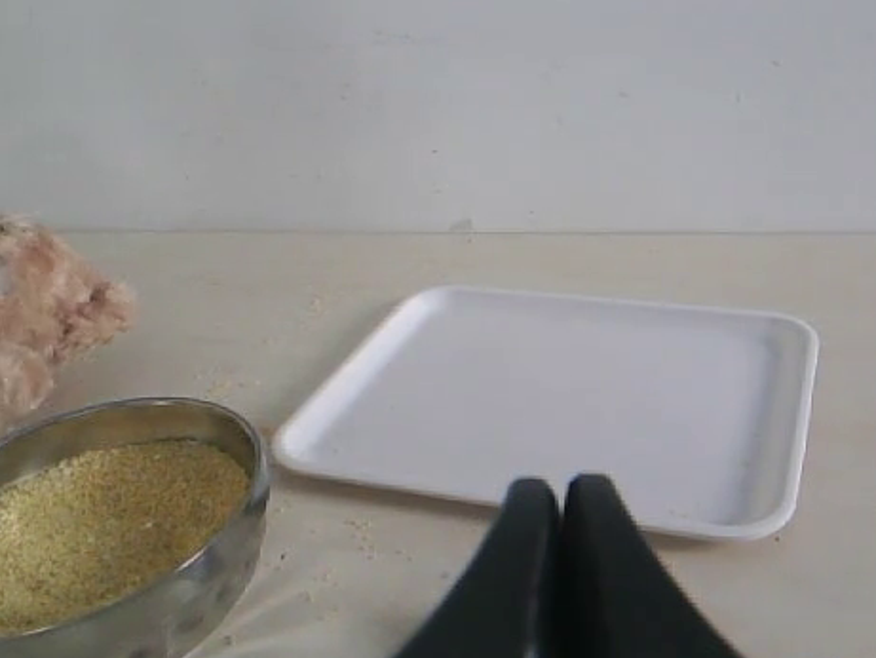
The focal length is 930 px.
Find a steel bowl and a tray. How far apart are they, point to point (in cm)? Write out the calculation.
Steel bowl: pixel (90, 657), depth ~ 31.5 cm
Tray: pixel (483, 388), depth ~ 52.5 cm
Offset in the image plane ~ 13.1 cm
Depth offset = 52.5 - 31.5 = 21.0 cm
Total distance = sqrt(offset in the image plane**2 + depth offset**2) = sqrt(13.1**2 + 21.0**2) = 24.8 cm
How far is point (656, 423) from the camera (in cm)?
48.5
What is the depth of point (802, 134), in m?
0.64
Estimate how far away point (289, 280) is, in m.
0.68
